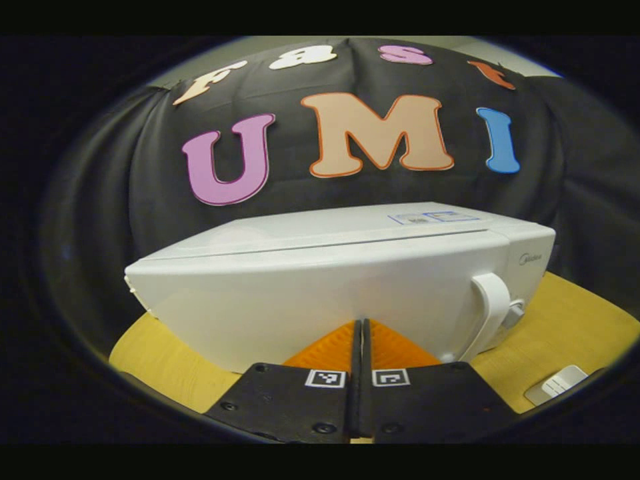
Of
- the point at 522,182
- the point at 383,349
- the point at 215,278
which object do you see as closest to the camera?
the point at 383,349

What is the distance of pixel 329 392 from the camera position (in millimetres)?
62

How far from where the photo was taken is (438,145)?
1.449ft

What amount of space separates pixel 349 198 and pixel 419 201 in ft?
0.590

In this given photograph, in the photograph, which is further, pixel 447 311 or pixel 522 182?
pixel 522 182

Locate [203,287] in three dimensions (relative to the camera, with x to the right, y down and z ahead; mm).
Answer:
(-87, 38, 137)

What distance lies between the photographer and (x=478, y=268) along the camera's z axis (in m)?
0.119

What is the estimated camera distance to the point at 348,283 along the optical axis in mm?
126

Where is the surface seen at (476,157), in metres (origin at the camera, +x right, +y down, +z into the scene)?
(0.425, -0.277, 0.438)

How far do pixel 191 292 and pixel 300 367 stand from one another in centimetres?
10.7

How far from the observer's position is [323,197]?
1.675 feet

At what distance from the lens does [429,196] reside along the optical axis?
1.604 feet

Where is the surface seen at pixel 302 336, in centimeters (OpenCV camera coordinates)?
(-1.7, 8.3, 14.8)

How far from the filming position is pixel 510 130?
385 millimetres

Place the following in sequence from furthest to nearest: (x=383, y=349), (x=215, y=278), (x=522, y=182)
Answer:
(x=522, y=182) > (x=215, y=278) > (x=383, y=349)

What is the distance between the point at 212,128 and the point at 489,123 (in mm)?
807

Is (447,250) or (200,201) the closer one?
(447,250)

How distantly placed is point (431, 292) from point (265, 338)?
135 millimetres

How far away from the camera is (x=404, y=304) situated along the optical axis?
0.131 meters

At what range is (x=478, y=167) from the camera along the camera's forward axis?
0.448 metres

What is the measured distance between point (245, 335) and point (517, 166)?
0.823 metres

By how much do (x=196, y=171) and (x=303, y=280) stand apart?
1.875 ft

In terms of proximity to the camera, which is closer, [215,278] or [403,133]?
[215,278]
